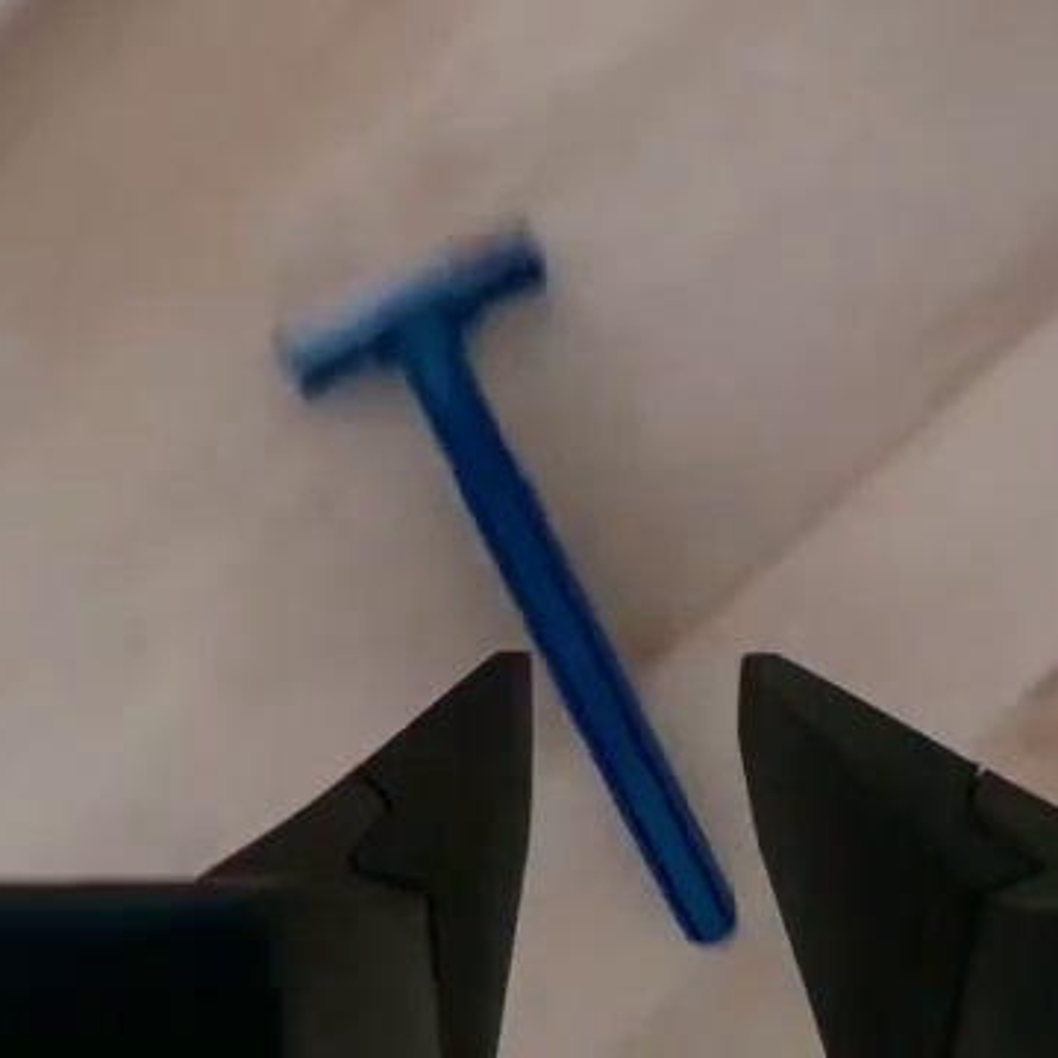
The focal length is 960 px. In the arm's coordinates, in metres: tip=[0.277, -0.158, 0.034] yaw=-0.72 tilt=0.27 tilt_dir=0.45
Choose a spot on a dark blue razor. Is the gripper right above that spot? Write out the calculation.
Dark blue razor: pixel (515, 530)
Going straight down, the gripper lands at: (601, 647)
Error right in the image ≈ -0.012 m
Error up in the image ≈ 0.017 m
Image right, in the arm's axes = (cos(yaw), sin(yaw)) = (cos(-0.72), sin(-0.72)) = (0.752, -0.659)
Image up, in the arm's axes = (-sin(yaw), cos(yaw)) = (0.659, 0.752)
Move = error right × image right + error up × image up = -0.012 × (0.752, -0.659) + 0.017 × (0.659, 0.752) = (0.002, 0.021) m
New position = tip + move = (0.277, -0.158) + (0.002, 0.021) = (0.279, -0.137) m
Length of the move = √(0.002² + 0.021²) = 0.021 m
Lined up (within 0.02 m)? 0.021 ≥ 0.02, so no
